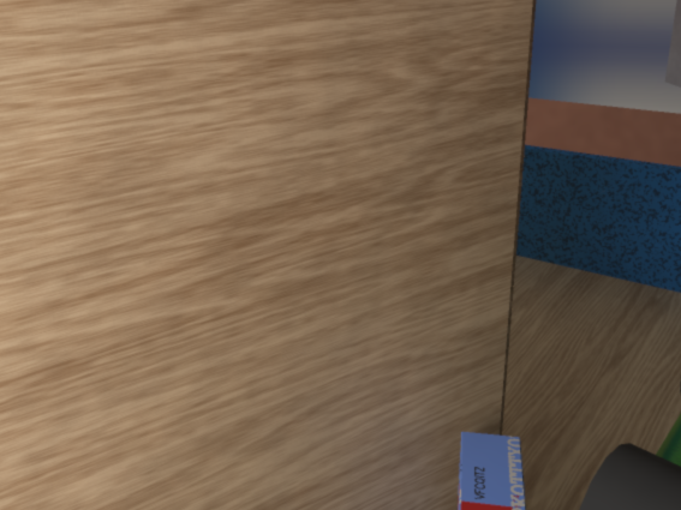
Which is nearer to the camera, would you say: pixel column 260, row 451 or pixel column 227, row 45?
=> pixel column 227, row 45
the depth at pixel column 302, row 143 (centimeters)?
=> 39.6
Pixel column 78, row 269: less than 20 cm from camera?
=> No.
